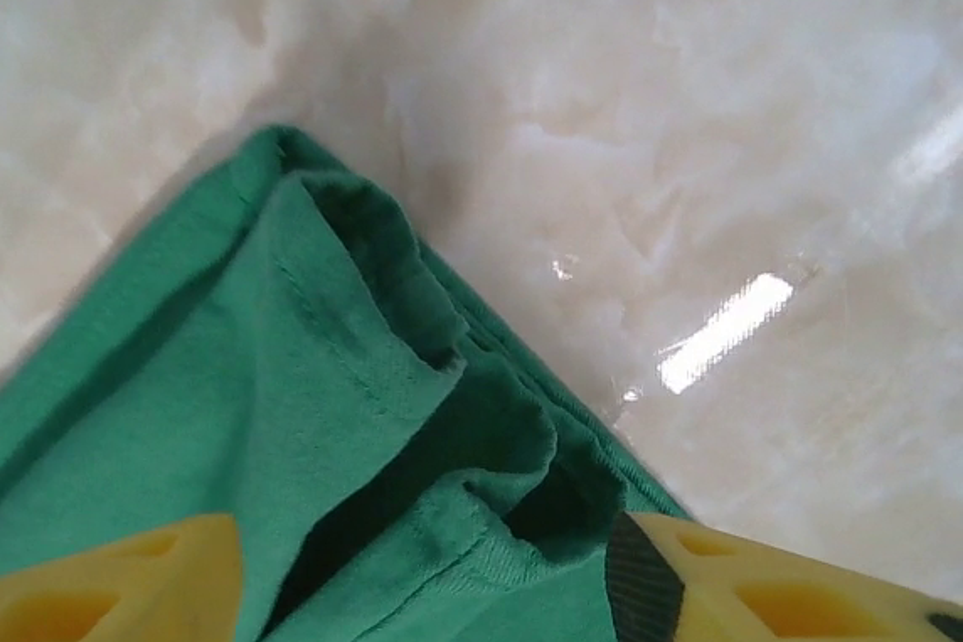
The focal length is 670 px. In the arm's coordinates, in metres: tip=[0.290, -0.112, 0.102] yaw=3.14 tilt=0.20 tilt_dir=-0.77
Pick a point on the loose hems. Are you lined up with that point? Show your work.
Loose hems: at (441, 390)
Going straight down, the gripper lands at: (470, 339)
Gap right in the image ≈ -0.003 m
Gap up in the image ≈ 0.006 m, after correcting for the viewing angle (in raw pixels, the point is below the landing spot)
Image right, in the arm's axes = (cos(yaw), sin(yaw)) = (cos(3.14), sin(3.14)) = (-1.000, 0.002)
Image up, in the arm's axes = (-sin(yaw), cos(yaw)) = (-0.002, -1.000)
Move = gap right × image right + gap up × image up = -0.003 × (-1.000, 0.002) + 0.006 × (-0.002, -1.000) = (0.003, -0.006) m
Goal = tip + move = (0.290, -0.112) + (0.003, -0.006) = (0.293, -0.118) m
Length of the move = √(0.003² + (-0.006)²) = 0.007 m
Lined up (within 0.02 m)? 0.007 < 0.02, so yes
